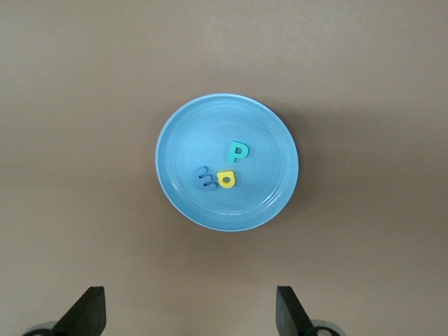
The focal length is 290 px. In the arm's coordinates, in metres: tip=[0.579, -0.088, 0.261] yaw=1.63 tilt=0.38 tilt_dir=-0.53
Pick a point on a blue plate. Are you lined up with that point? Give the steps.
Blue plate: at (260, 127)
Going straight down, the gripper lands at: (243, 155)
Offset right in the picture: about 0.022 m
Offset up in the picture: about 0.037 m
Picture right, in the arm's axes = (cos(yaw), sin(yaw)) = (cos(1.63), sin(1.63)) = (-0.059, 0.998)
Picture up, in the arm's axes = (-sin(yaw), cos(yaw)) = (-0.998, -0.059)
Move = offset right * picture right + offset up * picture up = 0.022 * (-0.059, 0.998) + 0.037 * (-0.998, -0.059) = (-0.038, 0.020) m
Target = tip + move = (0.579, -0.088) + (-0.038, 0.020) = (0.541, -0.068) m
Distance to move = sqrt((-0.038)^2 + 0.020^2) = 0.043 m
Lined up (within 0.02 m)? 0.043 >= 0.02, so no
